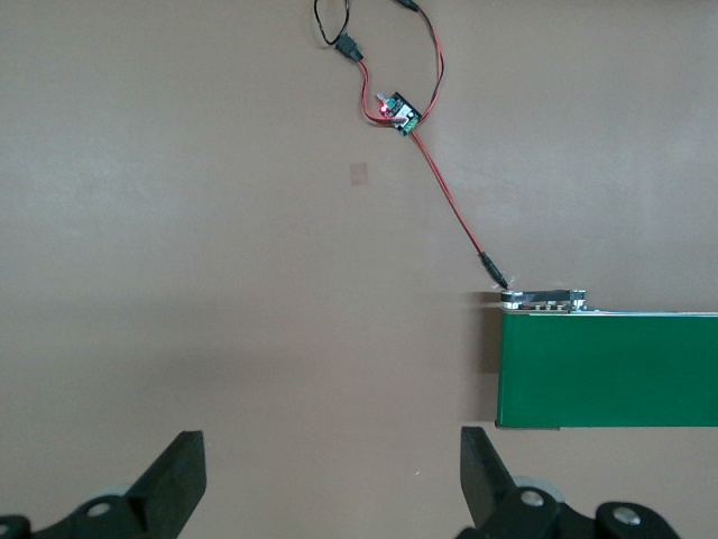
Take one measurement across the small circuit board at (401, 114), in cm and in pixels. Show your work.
True span ≈ 6.5 cm
Opposite edges: (380, 93), (414, 127)
Span in the image = √((414 − 380)² + (127 − 93)²) = 48 px
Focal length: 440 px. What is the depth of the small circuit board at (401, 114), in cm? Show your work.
Distance = focal length × true span ÷ span in the image = 440 × 6.5 ÷ 48 = 59.6 cm
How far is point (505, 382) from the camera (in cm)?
55.6
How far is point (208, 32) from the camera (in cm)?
56.5
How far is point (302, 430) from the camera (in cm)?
62.3
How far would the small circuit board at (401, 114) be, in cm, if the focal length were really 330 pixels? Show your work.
Distance = focal length × true span ÷ span in the image = 330 × 6.5 ÷ 48 = 44.7 cm
